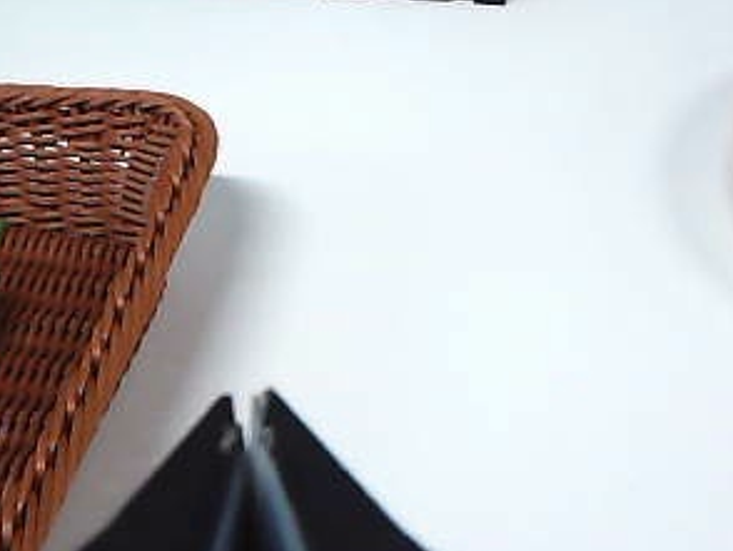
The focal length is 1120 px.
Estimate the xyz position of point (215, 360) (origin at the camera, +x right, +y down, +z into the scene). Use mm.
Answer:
(-57, 32, 422)

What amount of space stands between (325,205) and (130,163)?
89mm

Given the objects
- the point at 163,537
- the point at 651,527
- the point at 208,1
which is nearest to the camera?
the point at 163,537

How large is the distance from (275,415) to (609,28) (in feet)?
1.560

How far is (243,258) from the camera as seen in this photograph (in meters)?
0.461

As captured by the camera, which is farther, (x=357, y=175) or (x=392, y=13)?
(x=392, y=13)

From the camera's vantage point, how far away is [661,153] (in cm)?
49.0

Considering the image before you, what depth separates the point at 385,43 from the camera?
1.850ft

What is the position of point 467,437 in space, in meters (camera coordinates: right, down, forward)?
(0.034, 0.055, 0.393)

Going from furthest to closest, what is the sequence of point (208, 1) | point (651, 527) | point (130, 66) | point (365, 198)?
point (208, 1) > point (130, 66) > point (365, 198) > point (651, 527)

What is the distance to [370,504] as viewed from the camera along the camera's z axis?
0.103 meters

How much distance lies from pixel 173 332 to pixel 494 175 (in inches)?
6.11

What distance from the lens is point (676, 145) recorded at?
0.493 meters

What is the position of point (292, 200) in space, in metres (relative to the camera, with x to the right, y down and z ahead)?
(-0.032, -0.032, 0.484)

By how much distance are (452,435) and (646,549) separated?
71 millimetres

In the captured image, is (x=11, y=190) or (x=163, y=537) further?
(x=11, y=190)

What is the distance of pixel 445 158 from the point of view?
0.499m

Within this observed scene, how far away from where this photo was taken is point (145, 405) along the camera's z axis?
409 millimetres

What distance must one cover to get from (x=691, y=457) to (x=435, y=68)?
0.787 ft

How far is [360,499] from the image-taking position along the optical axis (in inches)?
4.08

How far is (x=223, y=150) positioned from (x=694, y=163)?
203 millimetres

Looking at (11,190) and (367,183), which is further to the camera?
(367,183)

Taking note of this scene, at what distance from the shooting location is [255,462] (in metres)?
0.110
